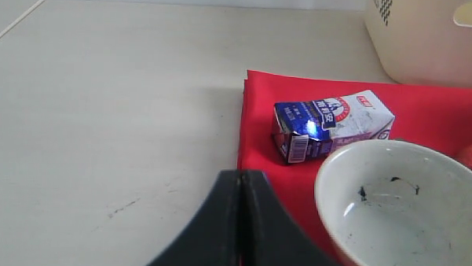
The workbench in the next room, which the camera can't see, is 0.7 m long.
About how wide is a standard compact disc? A standard compact disc is about 12 centimetres across.
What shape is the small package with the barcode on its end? It is a rectangular box.
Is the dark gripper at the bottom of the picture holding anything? No, the gripper does not appear to be holding anything.
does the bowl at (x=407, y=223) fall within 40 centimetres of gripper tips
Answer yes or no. yes
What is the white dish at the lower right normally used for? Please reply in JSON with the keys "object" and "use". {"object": "bowl", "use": "holding or serving food"}
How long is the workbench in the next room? 0.7 m
